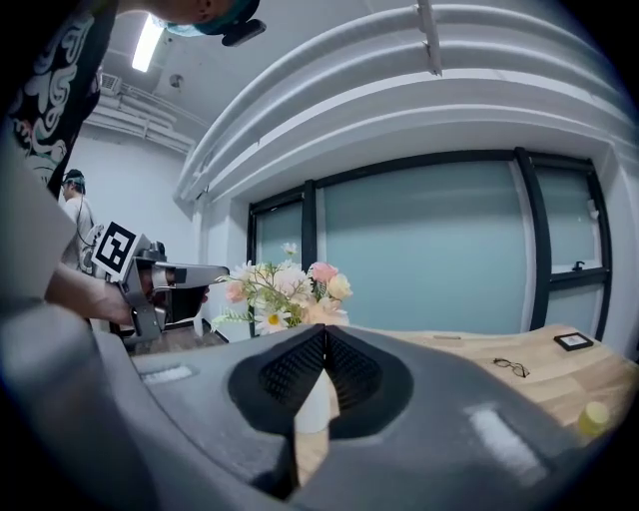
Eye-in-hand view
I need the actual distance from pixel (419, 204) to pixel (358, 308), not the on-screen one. 88.7 centimetres
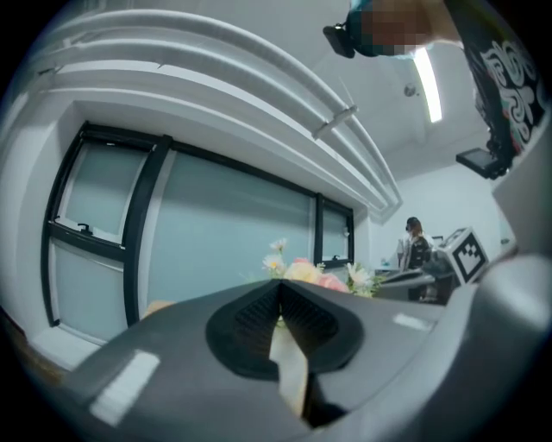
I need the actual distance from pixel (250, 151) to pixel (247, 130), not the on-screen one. 16.5 centimetres
